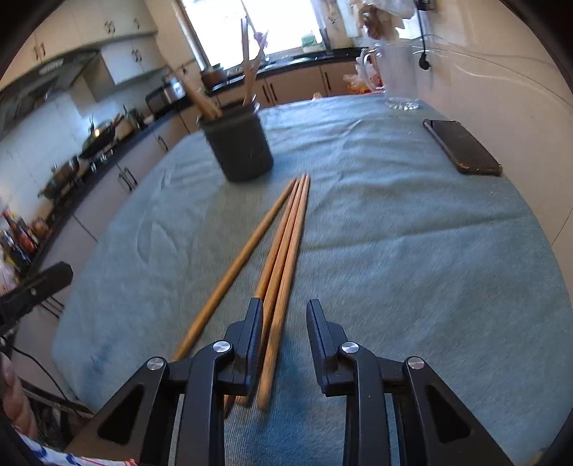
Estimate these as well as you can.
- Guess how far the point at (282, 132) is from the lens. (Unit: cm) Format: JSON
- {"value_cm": 37.1}
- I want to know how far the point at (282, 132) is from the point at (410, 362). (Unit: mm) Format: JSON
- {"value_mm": 402}
